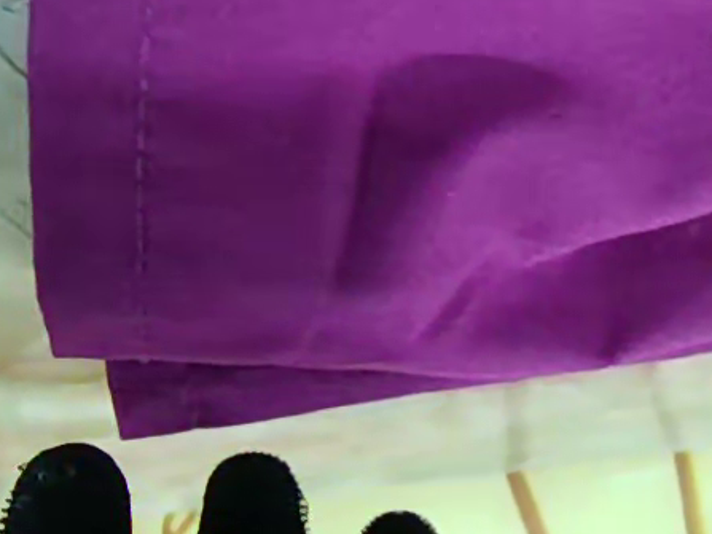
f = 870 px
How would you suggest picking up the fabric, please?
Please pinch a raised fold or a free edge gently, and lift slowly so the cloth doesn't slip or bunch up.
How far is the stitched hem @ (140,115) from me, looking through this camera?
~13.3cm
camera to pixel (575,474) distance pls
~45.0cm
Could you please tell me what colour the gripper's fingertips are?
The gripper's fingertips are black.
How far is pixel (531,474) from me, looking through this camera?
~44.6cm
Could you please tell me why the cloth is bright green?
Actually, the cloth is purple.
